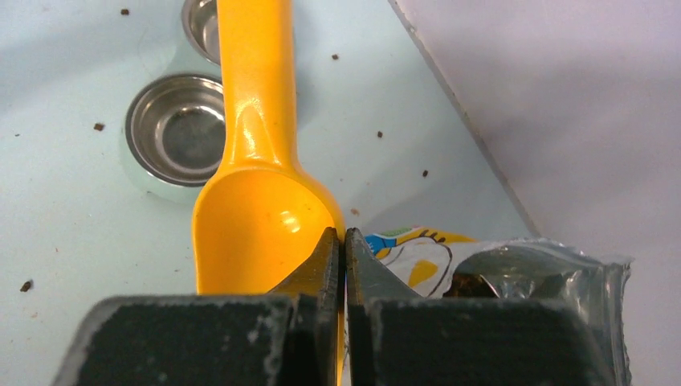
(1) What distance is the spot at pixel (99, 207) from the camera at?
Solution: About 382 mm.
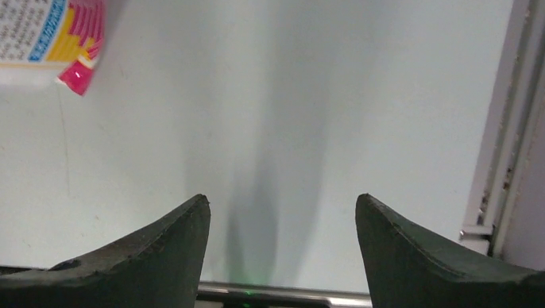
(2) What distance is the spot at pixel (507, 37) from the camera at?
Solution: About 309 mm.
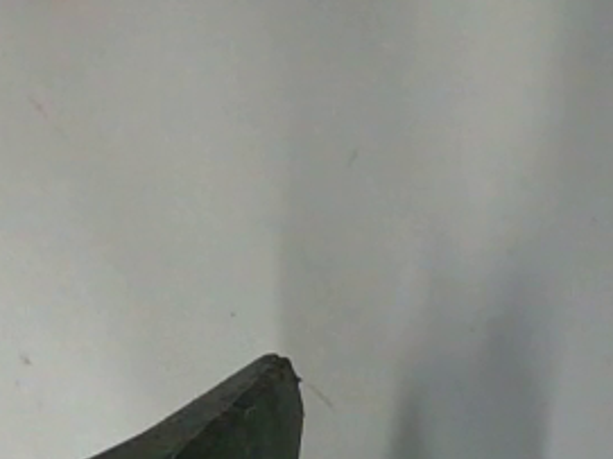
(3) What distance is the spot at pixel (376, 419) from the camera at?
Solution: About 358 mm.
